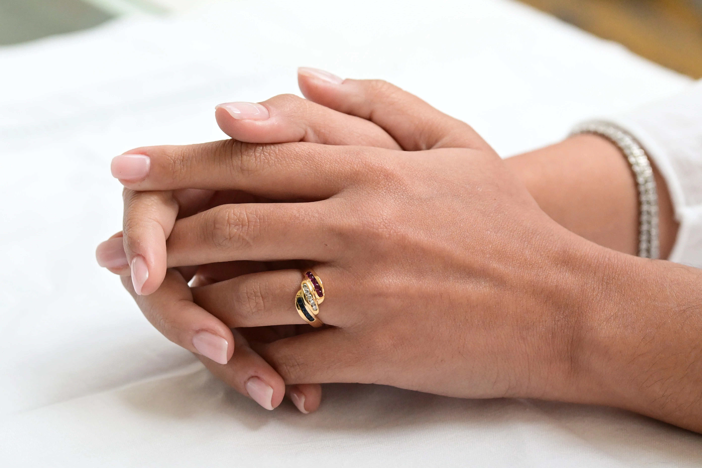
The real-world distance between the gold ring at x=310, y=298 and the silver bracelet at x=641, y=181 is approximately 16.3cm.
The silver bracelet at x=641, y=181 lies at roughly 38.6cm from the camera.
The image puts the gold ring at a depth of 29.9cm.
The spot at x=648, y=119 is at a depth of 39.7cm.
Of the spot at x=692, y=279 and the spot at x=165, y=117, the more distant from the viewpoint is the spot at x=165, y=117.
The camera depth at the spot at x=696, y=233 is 38.4cm.
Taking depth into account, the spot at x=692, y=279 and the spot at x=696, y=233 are 7.7cm apart.
